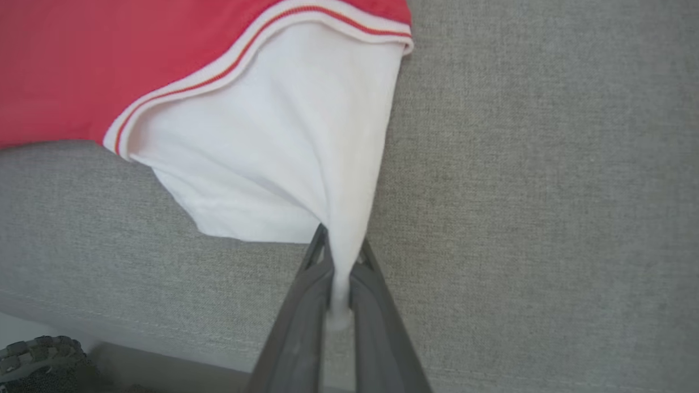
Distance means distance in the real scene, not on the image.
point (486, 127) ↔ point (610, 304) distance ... 3 inches
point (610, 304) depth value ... 4 inches
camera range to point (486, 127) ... 5 inches
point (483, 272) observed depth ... 4 inches
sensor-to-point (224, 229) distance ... 5 inches
